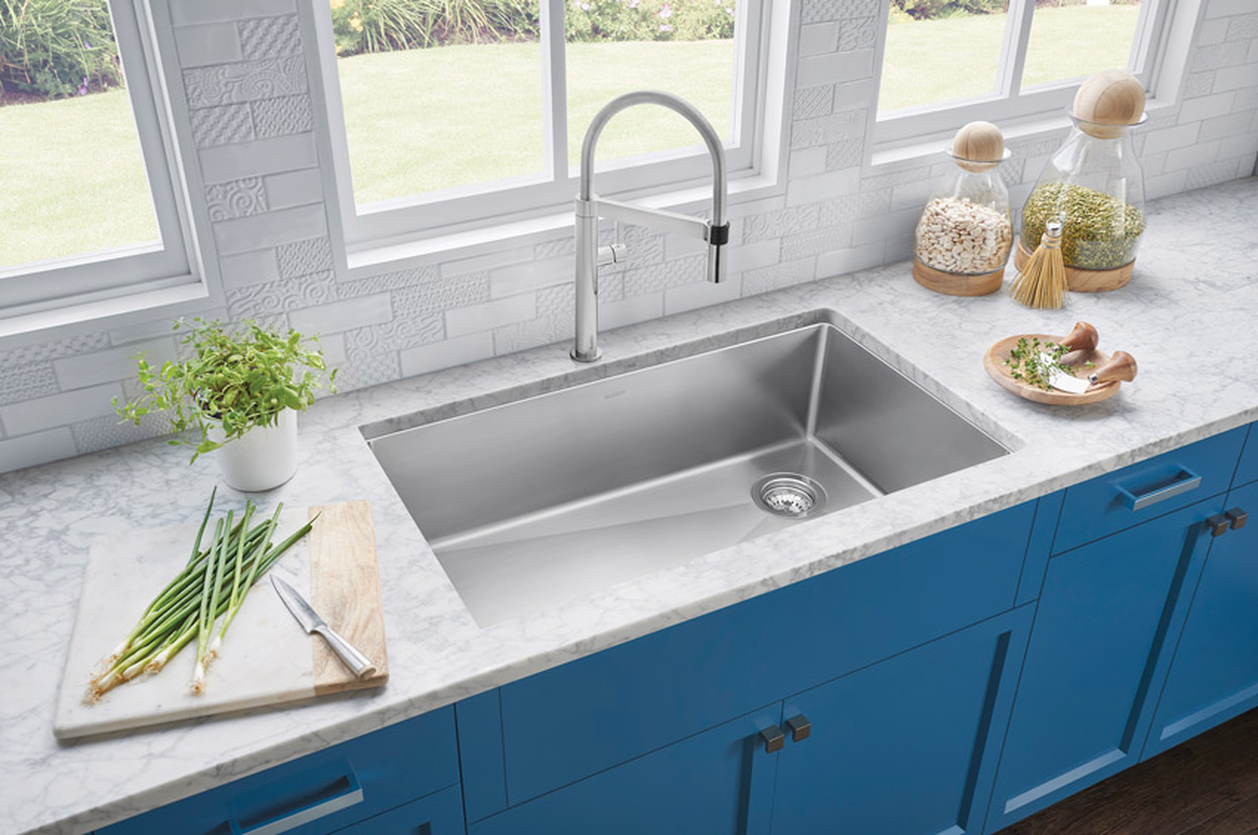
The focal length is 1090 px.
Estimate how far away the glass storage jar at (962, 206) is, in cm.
224.6
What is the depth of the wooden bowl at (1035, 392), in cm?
193.8
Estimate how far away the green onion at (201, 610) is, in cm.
142.4
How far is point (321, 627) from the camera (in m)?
1.394
